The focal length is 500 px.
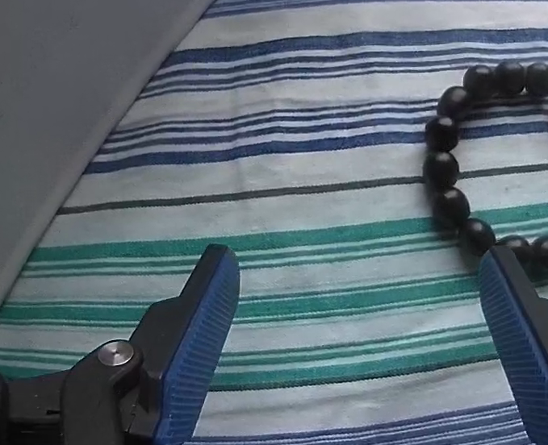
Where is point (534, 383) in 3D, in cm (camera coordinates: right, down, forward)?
(4.4, 3.1, 7.7)

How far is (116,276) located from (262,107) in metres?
0.078

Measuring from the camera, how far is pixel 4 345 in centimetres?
16.3

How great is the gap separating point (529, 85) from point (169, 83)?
0.440ft

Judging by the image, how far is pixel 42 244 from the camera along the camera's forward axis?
0.171 metres

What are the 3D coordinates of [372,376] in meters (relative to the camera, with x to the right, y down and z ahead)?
(0.028, 0.048, 0.147)

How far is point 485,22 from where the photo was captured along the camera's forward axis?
0.571ft

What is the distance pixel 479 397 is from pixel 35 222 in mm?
159

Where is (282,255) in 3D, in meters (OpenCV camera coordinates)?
(0.002, 0.010, 0.160)

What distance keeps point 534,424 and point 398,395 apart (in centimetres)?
7.2

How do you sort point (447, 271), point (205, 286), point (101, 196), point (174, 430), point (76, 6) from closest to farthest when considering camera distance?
point (174, 430), point (205, 286), point (76, 6), point (447, 271), point (101, 196)

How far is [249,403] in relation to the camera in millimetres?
149

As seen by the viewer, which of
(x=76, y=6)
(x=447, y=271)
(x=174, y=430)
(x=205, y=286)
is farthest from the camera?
(x=447, y=271)

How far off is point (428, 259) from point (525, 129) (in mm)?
61

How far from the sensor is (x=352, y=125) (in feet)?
0.554

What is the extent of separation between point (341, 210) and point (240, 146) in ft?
0.136

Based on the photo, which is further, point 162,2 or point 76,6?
point 162,2

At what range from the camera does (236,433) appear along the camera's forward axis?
0.147 metres

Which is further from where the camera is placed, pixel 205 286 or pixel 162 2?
pixel 162 2

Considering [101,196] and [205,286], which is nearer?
[205,286]

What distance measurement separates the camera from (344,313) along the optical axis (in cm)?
15.3

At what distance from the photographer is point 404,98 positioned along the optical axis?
16.9 centimetres

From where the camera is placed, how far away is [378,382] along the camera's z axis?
146mm
